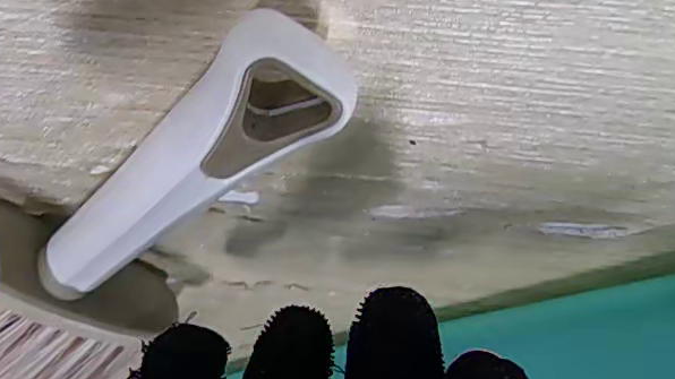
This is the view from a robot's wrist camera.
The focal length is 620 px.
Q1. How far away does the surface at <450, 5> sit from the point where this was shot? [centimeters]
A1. 11.2 centimeters

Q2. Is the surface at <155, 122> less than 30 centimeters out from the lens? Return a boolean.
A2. true

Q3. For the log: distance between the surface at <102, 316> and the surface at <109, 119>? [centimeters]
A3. 5.1 centimeters

